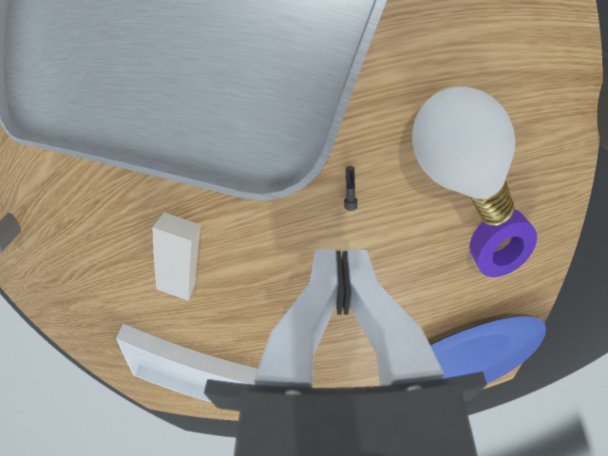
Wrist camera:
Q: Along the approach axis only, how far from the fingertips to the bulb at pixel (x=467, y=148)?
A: 1.1 cm
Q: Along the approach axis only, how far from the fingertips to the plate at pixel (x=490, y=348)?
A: 6.5 cm
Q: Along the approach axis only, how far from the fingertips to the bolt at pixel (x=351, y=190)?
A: 5.9 cm
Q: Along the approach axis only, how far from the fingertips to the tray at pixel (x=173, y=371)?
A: 7.3 cm
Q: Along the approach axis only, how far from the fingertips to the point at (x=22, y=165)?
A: 7.0 cm
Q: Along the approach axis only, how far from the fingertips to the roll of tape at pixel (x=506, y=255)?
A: 5.7 cm
